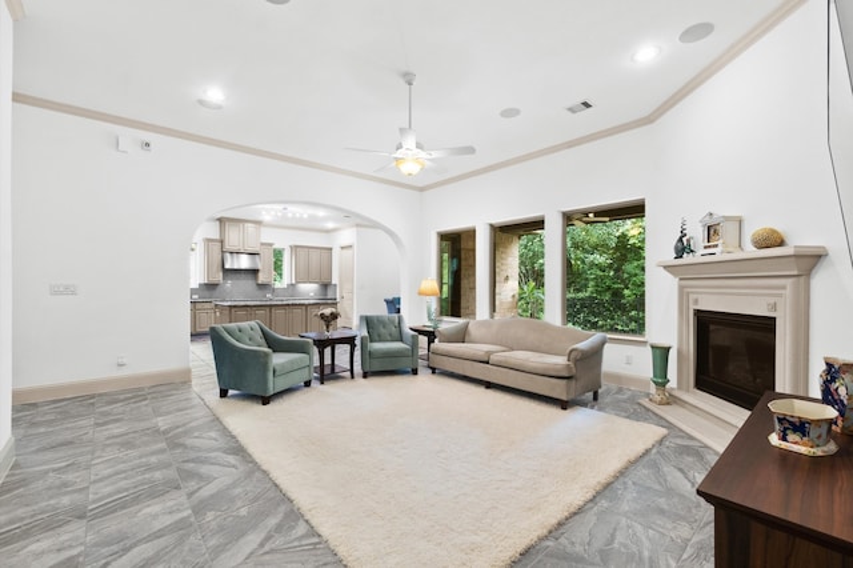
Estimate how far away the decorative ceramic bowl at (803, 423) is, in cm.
111.3
